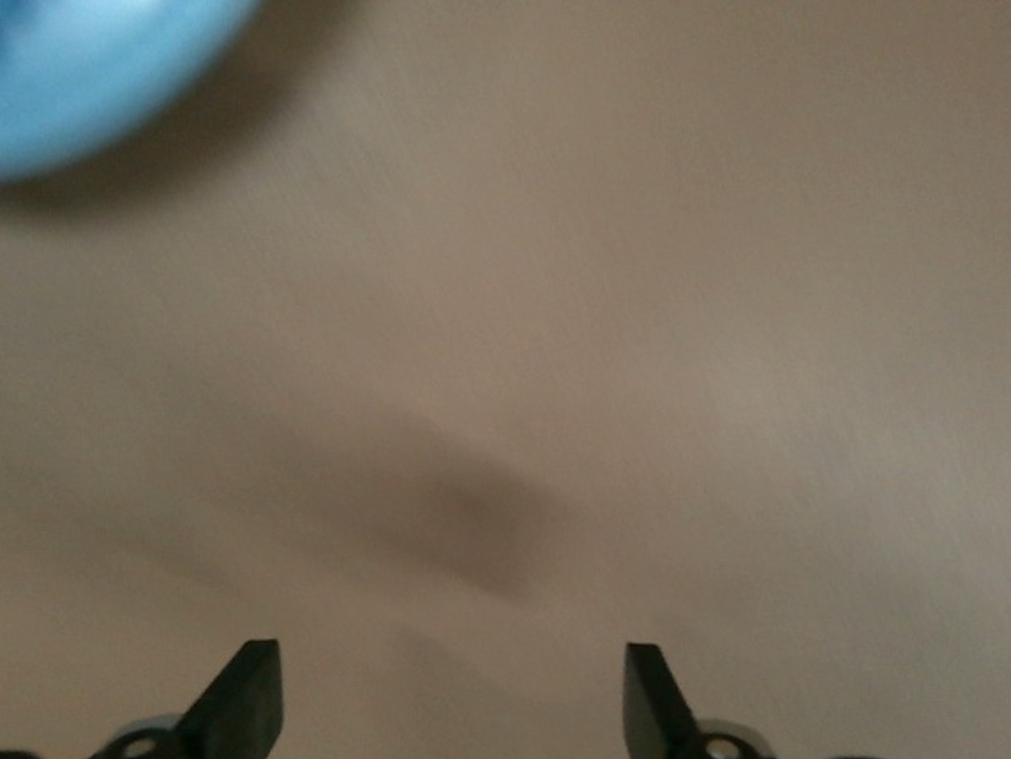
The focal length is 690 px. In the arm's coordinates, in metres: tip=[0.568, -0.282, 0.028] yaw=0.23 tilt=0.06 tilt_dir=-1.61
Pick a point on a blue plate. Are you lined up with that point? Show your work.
Blue plate: pixel (36, 83)
Spot straight below the gripper: (460, 631)
Error right in the picture ≈ -0.099 m
Error up in the picture ≈ 0.147 m
Picture right, in the arm's axes = (cos(yaw), sin(yaw)) = (cos(0.23), sin(0.23)) = (0.974, 0.228)
Picture up, in the arm's axes = (-sin(yaw), cos(yaw)) = (-0.228, 0.974)
Move = error right × picture right + error up × picture up = -0.099 × (0.974, 0.228) + 0.147 × (-0.228, 0.974) = (-0.130, 0.121) m
Target = tip + move = (0.568, -0.282) + (-0.130, 0.121) = (0.438, -0.161) m
Length of the move = √((-0.130)² + 0.121²) = 0.178 m
Lined up (within 0.02 m)? 0.178 ≥ 0.02, so no
